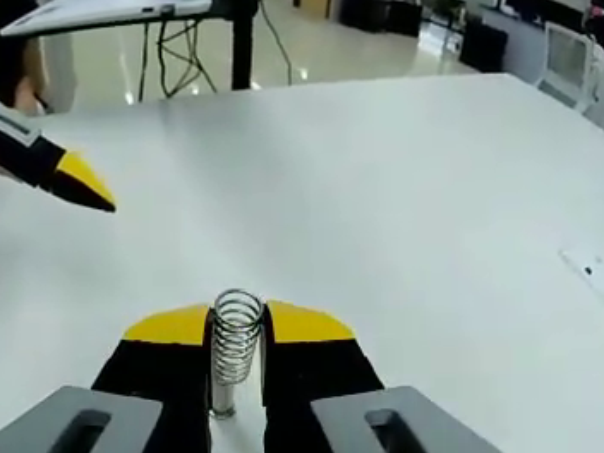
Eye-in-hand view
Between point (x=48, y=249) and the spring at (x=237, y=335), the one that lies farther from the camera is point (x=48, y=249).
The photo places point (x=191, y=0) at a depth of 329mm.
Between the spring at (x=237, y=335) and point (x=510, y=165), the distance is 477mm.
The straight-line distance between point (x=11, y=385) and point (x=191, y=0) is 400mm.
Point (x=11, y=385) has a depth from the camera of 157mm.
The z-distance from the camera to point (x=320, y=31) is 3903mm.
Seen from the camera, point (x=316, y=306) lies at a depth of 257mm.
